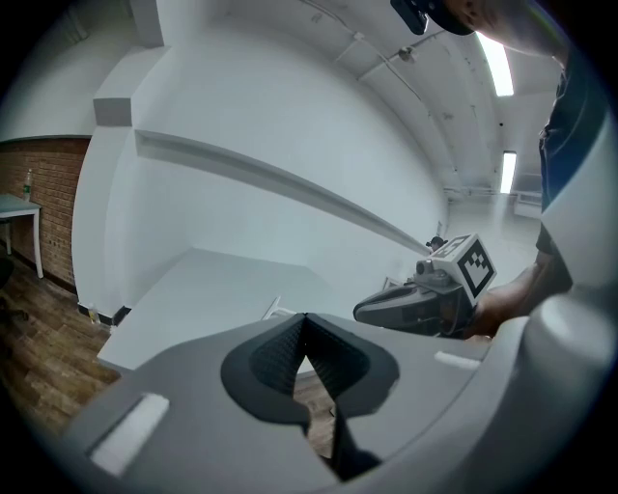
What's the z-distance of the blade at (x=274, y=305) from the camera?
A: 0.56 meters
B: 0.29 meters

A: 0.56 meters

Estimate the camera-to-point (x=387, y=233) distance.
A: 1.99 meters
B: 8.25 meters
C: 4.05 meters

A: 1.99 meters

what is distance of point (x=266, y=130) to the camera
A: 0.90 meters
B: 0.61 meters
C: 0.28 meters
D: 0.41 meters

A: 0.90 meters

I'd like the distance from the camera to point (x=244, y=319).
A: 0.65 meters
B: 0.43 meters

B: 0.43 meters

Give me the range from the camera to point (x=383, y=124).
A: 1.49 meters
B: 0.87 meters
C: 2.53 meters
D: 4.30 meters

A: 1.49 meters

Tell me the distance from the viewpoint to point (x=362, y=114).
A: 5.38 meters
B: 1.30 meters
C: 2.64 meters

B: 1.30 meters

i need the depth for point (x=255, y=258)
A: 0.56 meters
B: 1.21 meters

B: 1.21 meters

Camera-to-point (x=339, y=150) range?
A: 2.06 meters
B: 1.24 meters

B: 1.24 meters

